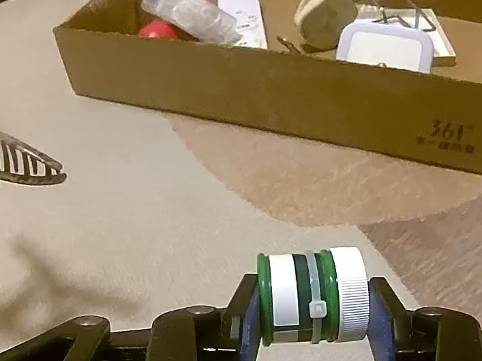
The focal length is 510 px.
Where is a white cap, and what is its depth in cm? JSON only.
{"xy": [351, 274], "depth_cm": 13.2}
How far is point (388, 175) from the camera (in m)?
0.312
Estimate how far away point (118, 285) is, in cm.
25.7
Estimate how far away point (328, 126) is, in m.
0.324
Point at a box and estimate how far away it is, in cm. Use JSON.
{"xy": [450, 118], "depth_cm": 28.8}
